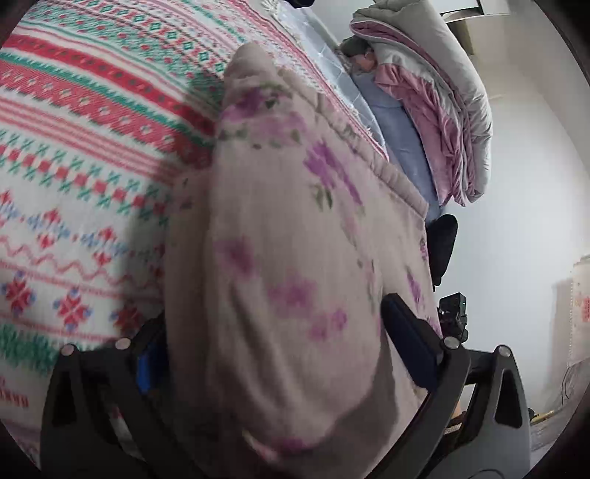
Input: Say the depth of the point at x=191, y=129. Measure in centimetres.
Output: 11.4 cm
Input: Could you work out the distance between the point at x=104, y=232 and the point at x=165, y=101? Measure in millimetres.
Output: 82 mm
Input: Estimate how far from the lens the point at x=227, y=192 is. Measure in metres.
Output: 0.073 m
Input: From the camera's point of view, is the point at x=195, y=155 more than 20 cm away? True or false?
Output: false
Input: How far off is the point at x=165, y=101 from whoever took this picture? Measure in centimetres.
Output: 10.0 cm
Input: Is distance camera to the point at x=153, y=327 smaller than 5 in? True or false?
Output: true
